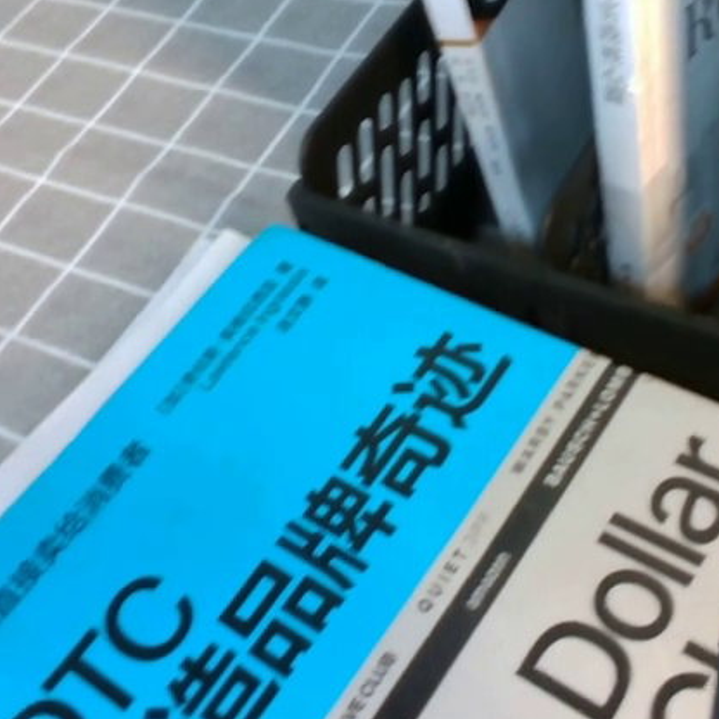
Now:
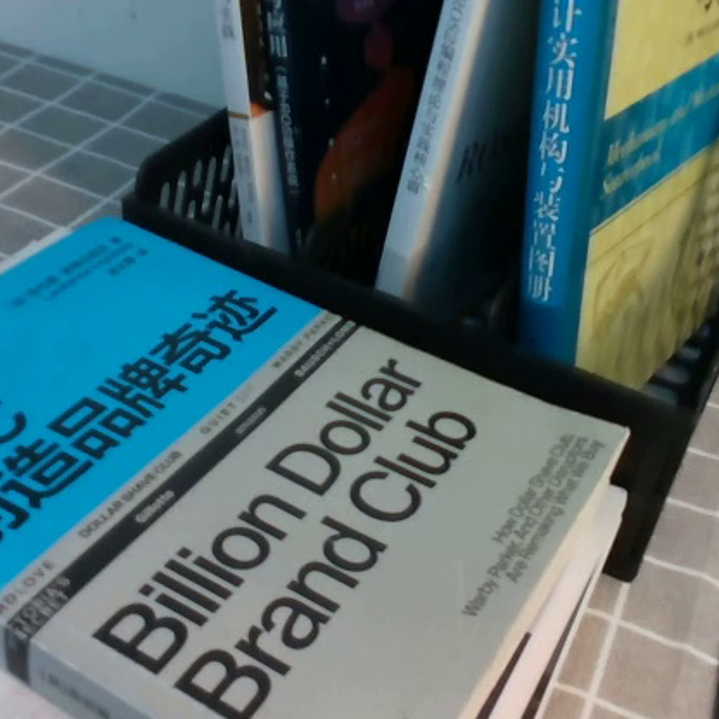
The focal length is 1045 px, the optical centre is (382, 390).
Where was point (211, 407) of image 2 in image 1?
[431, 559]
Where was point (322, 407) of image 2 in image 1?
[593, 544]
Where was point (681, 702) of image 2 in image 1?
out of view
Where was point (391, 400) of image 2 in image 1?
[700, 520]
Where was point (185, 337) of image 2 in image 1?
[387, 431]
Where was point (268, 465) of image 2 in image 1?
[521, 670]
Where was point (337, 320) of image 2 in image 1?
[603, 368]
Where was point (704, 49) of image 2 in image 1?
out of view
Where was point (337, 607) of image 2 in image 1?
out of view
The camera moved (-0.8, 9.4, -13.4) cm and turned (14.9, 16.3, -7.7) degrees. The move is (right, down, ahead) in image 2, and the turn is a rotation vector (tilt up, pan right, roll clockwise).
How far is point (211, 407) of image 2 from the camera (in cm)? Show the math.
In image 1: (431, 559)
Lens distortion: small
With the camera's turn undone = (431, 559) rotated by (-14.9, -16.3, 7.7) degrees = (73, 853)
Parallax in y = 853 - 407 = 446 px
Pixels from centre = 853 - 390 = 463 px
Depth = (focal length · move down - pixels from centre · move ahead) / parallax = (1045 · 9.4 - 463 · (-13.4)) / 446 = (9823 - (-6204.2)) / 446 = 16027.2 / 446 = 35.9 cm
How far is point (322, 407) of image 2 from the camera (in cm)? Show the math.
In image 1: (593, 544)
Lens distortion: small
With the camera's turn undone = (593, 544) rotated by (-14.9, -16.3, 7.7) degrees = (253, 845)
Parallax in y = 845 - 407 = 438 px
Pixels from centre = 845 - 390 = 455 px
Depth = (focal length · move down - pixels from centre · move ahead) / parallax = (1045 · 9.4 - 455 · (-13.4)) / 438 = (9823 - (-6097)) / 438 = 15920 / 438 = 36.3 cm
